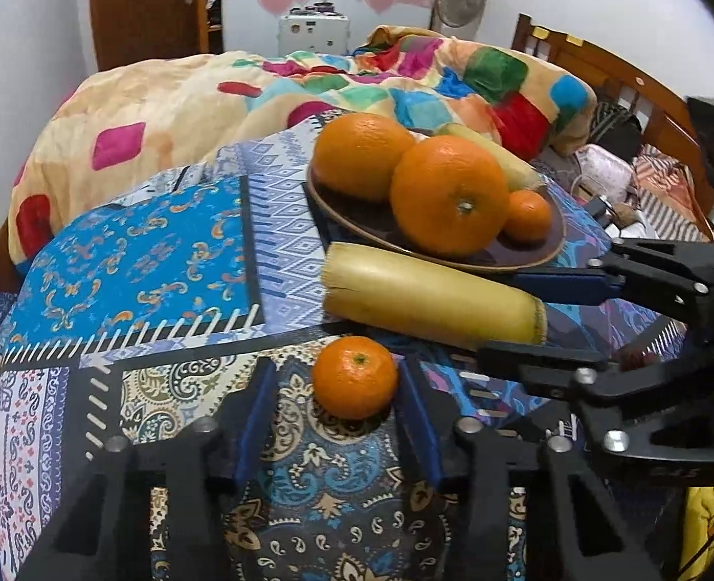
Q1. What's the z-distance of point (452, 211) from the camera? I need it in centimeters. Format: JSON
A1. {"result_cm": 13.8}

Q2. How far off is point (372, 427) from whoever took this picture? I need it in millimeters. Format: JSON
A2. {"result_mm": 121}

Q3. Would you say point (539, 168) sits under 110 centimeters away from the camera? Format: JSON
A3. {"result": true}

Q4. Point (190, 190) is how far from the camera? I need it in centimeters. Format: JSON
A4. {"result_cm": 20.9}

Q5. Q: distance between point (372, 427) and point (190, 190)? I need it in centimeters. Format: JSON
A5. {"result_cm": 20.8}

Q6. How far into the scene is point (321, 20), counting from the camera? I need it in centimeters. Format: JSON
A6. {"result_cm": 114.0}

